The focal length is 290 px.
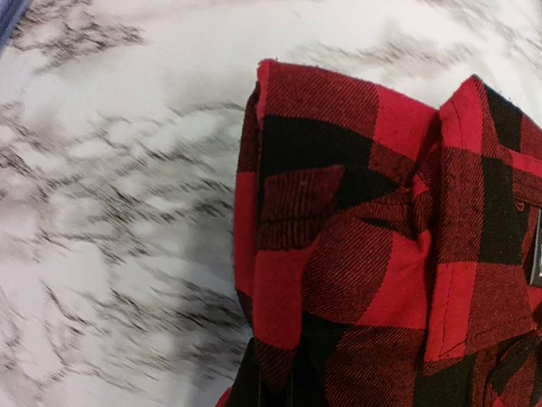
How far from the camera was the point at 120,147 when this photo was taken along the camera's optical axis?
0.121 metres

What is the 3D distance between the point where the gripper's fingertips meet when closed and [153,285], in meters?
0.058

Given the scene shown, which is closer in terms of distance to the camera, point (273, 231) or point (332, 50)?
point (273, 231)

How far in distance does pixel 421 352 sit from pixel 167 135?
0.134 metres

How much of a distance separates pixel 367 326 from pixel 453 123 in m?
0.072

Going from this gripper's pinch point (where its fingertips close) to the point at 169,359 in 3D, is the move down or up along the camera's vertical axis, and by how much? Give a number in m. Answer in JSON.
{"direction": "down", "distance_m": 0.021}

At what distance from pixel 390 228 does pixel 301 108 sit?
0.046 metres

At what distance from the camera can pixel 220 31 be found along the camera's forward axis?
0.126 metres

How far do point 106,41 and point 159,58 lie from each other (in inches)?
1.43

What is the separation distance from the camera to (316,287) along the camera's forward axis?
81 millimetres

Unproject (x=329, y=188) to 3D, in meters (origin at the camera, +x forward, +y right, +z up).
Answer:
(0.079, 0.018, 0.004)

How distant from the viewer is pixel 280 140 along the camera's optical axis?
0.082 m

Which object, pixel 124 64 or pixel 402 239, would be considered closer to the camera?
pixel 402 239

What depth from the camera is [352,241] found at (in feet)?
0.268

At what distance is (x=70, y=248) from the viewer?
11.7 cm

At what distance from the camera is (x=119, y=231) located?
0.119 metres

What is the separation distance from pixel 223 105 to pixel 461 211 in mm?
104

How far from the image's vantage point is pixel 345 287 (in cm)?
8.0

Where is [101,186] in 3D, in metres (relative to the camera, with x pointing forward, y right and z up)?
(0.119, -0.074, 0.007)

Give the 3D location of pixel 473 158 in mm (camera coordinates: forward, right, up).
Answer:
(79, 70, 14)

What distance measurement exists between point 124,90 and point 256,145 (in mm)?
83

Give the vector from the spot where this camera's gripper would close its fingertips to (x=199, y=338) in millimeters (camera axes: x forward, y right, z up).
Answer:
(25, -30, -9)

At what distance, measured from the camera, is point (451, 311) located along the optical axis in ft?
0.263

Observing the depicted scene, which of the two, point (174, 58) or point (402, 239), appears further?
point (174, 58)

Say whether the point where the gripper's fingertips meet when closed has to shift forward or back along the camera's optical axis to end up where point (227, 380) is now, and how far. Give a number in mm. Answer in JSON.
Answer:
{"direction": "forward", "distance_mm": 24}
